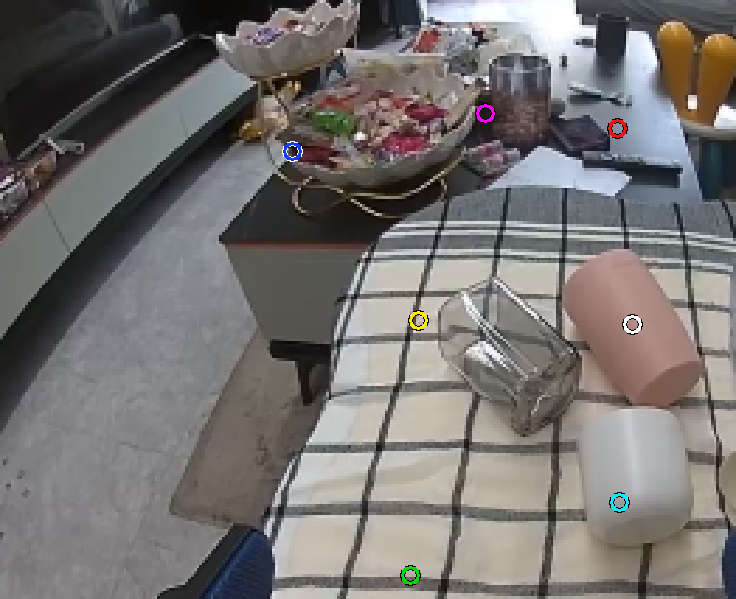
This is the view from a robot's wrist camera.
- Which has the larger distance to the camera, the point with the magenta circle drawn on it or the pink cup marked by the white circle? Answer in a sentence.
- The point with the magenta circle drawn on it is the farther one.
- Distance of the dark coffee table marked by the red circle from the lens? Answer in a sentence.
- It's about 34.2in away.
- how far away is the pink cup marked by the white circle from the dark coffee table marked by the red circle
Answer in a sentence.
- I get 26.6in.
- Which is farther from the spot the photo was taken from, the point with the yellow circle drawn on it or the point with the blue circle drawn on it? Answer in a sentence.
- The point with the blue circle drawn on it is further.
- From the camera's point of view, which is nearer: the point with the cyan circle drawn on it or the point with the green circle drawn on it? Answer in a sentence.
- That's the point with the cyan circle drawn on it.
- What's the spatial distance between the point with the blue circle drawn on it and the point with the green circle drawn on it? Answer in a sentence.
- The distance is about 23.7in.
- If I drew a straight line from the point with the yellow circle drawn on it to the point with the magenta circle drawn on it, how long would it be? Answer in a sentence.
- I'd say 23.2in.
